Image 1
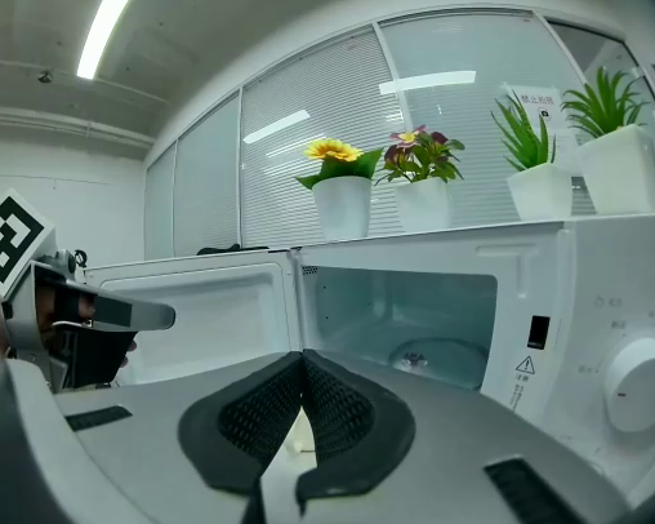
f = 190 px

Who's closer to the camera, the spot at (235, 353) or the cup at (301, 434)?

cup at (301, 434)

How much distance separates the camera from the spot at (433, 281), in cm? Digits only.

41.6

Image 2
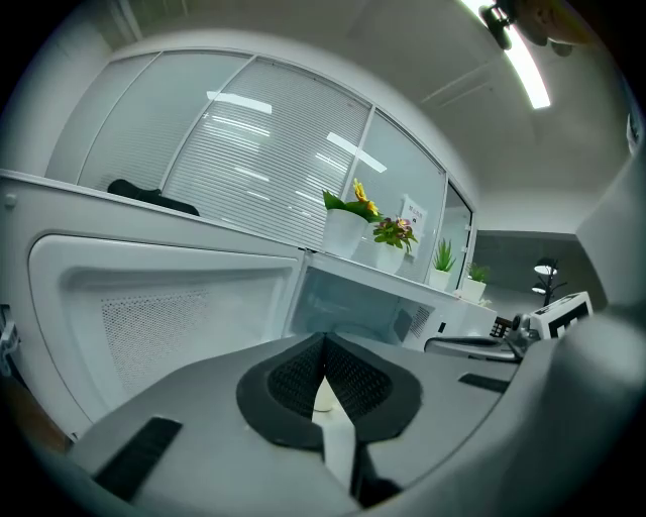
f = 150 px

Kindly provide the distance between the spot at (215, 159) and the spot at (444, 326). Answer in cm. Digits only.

121.1

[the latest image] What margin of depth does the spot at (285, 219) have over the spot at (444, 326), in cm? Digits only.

61.3

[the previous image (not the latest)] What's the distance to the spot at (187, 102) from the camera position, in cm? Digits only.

146.4

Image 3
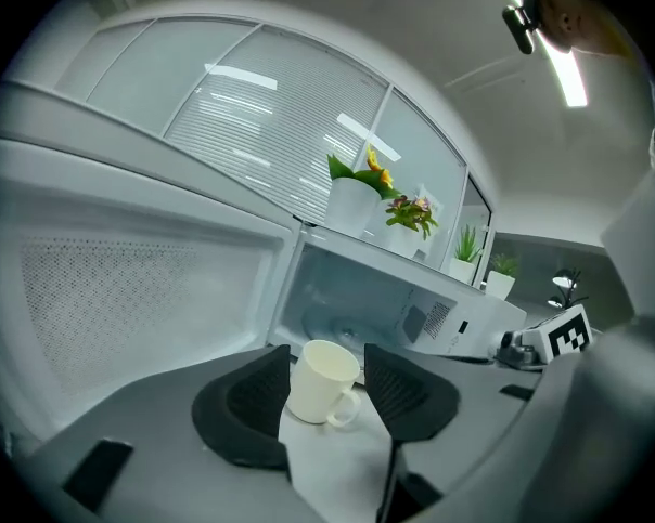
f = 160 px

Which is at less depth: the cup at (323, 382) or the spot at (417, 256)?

cup at (323, 382)

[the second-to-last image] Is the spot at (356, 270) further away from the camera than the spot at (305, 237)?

No

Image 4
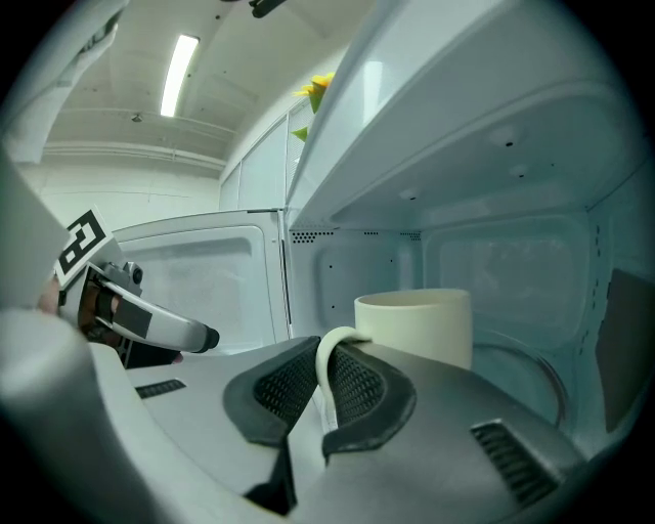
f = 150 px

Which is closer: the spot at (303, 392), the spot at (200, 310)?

spot at (303, 392)

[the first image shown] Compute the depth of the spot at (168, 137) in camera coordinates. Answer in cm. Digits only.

163.2

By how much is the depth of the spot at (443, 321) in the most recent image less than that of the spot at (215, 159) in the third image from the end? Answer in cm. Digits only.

61.0

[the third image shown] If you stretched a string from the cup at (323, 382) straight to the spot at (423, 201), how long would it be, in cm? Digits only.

37.6

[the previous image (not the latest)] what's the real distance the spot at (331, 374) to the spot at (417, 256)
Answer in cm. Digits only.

122.4

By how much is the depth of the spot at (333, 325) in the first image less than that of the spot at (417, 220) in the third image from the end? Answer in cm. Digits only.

79.2

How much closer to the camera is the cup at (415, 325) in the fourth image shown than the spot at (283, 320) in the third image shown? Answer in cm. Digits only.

24.4

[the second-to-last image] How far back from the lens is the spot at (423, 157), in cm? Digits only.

105.4

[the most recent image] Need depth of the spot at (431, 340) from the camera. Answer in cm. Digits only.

7.2

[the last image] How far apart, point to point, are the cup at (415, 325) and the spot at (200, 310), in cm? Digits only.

25.4

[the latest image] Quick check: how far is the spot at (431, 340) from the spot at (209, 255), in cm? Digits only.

25.0

